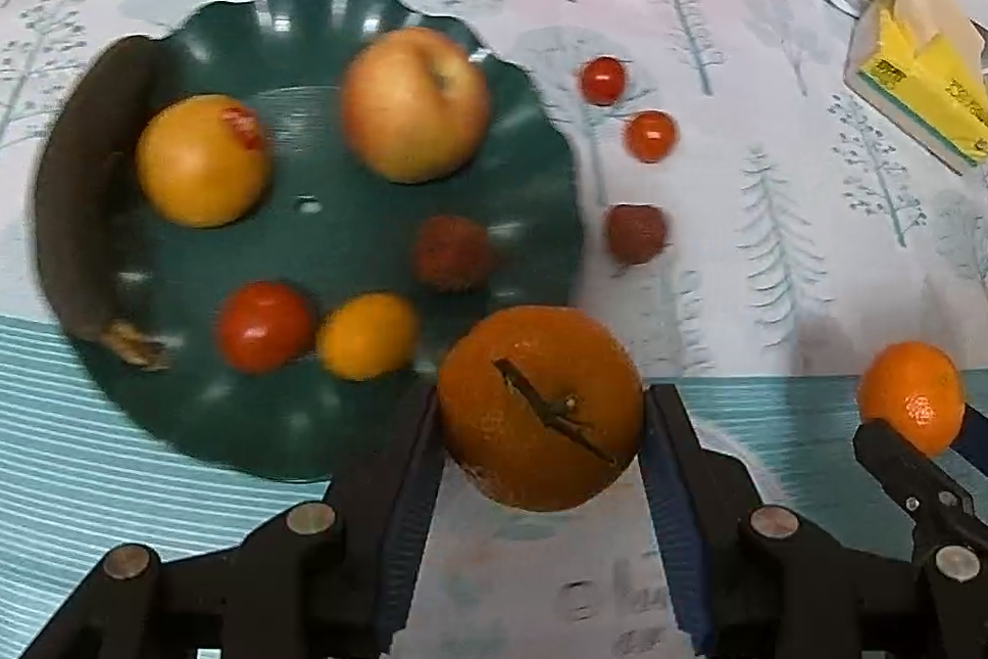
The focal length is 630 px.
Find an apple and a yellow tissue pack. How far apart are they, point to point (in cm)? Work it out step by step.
Apple: pixel (413, 93), depth: about 23.8 cm
Yellow tissue pack: pixel (912, 75), depth: about 39.6 cm
Difference across the image: about 33.8 cm
Depth difference = 39.6 - 23.8 = 15.8 cm
Distance = sqrt(difference across the image^2 + depth difference^2) = sqrt(33.8^2 + 15.8^2) = 37.3 cm
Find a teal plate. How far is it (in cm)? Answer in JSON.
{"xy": [329, 231], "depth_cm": 26.0}
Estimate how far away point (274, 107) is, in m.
0.28
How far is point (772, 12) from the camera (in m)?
0.45
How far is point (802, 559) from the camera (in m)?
0.07
